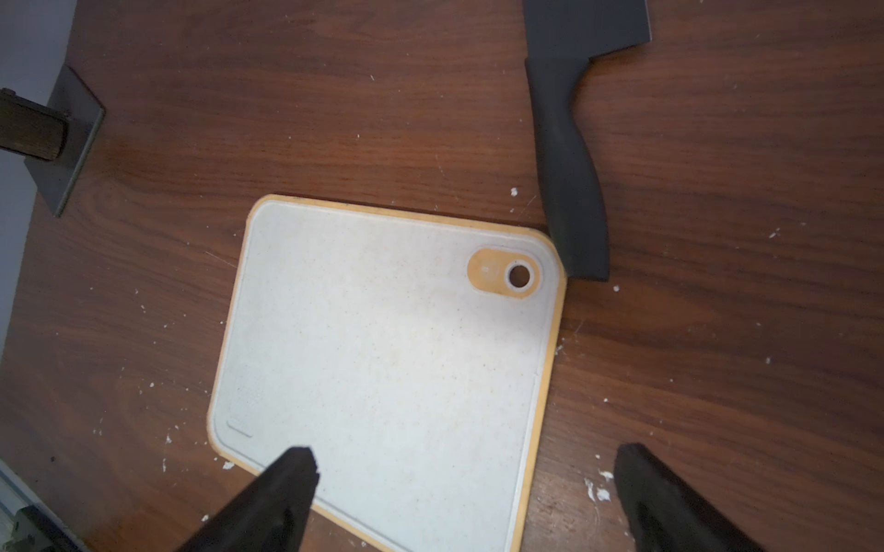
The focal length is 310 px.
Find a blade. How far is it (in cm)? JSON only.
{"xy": [572, 29], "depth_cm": 18.5}
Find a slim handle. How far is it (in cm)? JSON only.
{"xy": [566, 171], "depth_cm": 17.1}
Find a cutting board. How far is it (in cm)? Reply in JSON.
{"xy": [388, 349], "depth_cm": 20.6}
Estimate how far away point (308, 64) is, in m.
0.26
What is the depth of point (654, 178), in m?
0.17
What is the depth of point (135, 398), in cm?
29.8
